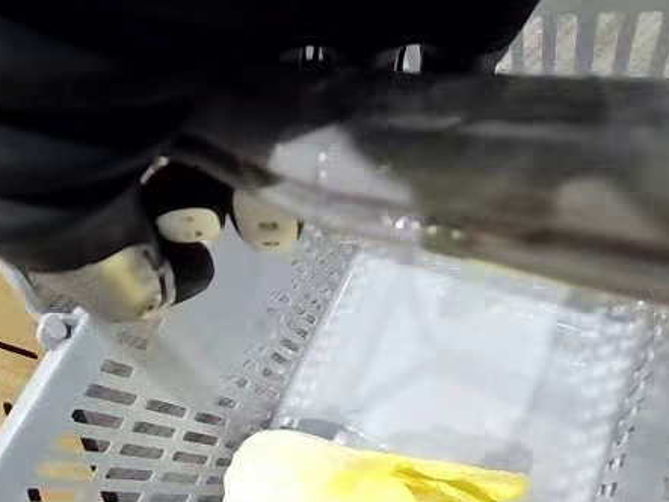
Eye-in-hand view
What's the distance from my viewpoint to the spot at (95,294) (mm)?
85 millimeters.

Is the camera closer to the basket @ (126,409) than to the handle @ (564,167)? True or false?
False.

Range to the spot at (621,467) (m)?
0.278 meters.

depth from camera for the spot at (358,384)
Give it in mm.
355 millimeters.

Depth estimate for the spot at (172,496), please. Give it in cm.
29.3 centimeters.

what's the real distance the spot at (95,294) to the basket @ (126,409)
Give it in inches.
7.6 inches.

